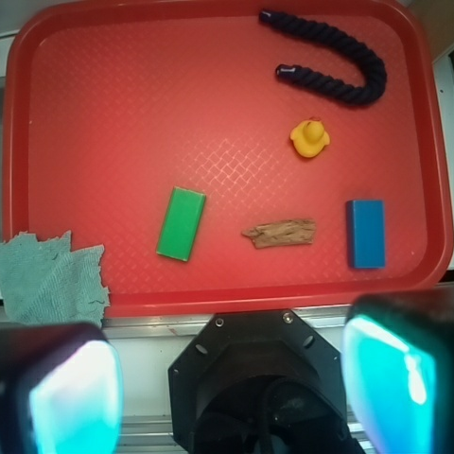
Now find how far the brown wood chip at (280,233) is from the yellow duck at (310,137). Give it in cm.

8.5 cm

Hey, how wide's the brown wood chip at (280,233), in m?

0.021 m

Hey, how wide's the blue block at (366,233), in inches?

1.3 in

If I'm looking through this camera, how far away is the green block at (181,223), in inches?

10.3 in

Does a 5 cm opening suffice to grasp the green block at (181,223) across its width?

yep

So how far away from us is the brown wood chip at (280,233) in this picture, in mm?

265 mm

